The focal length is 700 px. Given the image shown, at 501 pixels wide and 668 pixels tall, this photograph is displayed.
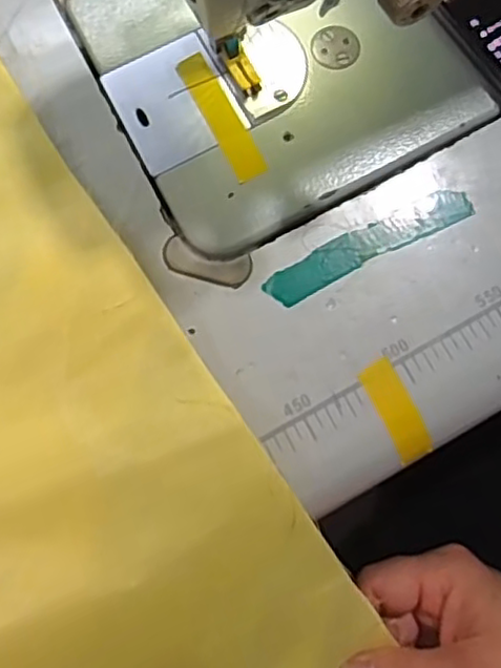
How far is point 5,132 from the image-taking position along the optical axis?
1.060 feet

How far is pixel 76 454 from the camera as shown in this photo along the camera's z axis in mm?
306

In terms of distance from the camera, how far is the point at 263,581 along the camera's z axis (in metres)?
0.309

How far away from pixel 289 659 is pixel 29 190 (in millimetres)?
233

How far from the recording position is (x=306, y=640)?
0.330 m

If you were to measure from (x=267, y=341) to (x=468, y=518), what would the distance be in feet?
0.956

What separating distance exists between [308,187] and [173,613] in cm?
18.8

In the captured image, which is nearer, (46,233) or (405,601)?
(46,233)

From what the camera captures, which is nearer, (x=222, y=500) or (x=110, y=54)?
(x=222, y=500)

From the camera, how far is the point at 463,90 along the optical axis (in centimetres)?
33.6

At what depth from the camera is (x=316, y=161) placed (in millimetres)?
334

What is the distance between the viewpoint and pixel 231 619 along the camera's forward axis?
0.310 m

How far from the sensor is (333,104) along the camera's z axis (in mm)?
336

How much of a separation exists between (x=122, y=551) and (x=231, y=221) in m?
0.147

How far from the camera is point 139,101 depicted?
0.336 meters

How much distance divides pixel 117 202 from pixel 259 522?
15.3 centimetres

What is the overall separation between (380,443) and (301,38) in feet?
0.657

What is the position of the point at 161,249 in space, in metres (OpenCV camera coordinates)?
(-0.042, -0.041, 0.327)

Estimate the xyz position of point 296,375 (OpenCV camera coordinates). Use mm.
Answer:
(20, 15, 322)

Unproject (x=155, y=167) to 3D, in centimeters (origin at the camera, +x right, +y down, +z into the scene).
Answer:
(-4.7, -8.3, 33.3)
